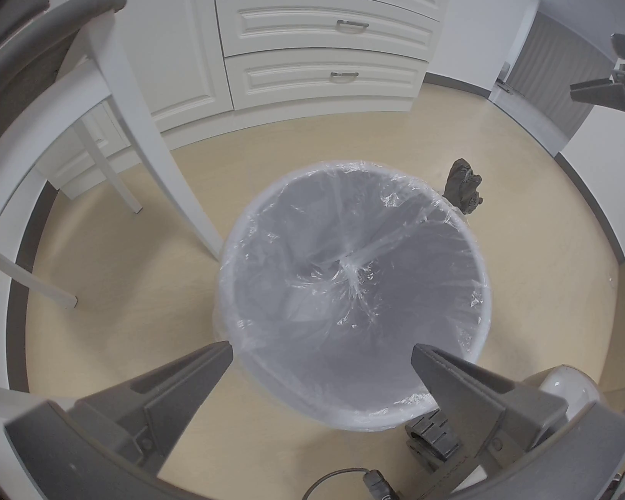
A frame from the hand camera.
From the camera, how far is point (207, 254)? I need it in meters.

The range from the camera to point (207, 254) is 0.408 metres.

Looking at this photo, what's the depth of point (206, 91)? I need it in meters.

Point (206, 91) has a depth from the camera of 0.474 metres.

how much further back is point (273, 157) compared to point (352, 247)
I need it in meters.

In this image, point (273, 157) is behind point (352, 247) by roughly 0.311 metres.

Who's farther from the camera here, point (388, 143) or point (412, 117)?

Seen from the camera, of point (388, 143) and point (412, 117) the further one is point (412, 117).

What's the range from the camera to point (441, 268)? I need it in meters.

Seen from the camera, point (441, 268) lies at a depth of 0.189 metres.

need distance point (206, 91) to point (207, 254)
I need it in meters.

As the crow flies, point (206, 91) to point (207, 254) is 0.515 metres.

